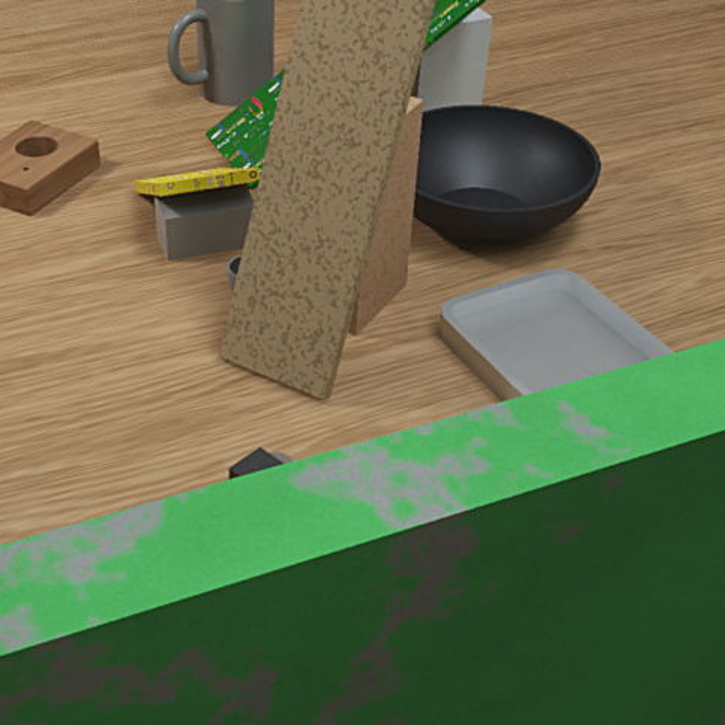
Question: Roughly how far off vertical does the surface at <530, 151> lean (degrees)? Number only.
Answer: 36

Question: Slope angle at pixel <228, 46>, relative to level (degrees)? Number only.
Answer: 90

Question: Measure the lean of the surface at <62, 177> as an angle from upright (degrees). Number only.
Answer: 0

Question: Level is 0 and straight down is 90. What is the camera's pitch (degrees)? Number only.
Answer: 38

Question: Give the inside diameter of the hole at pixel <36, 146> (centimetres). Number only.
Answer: 3.3

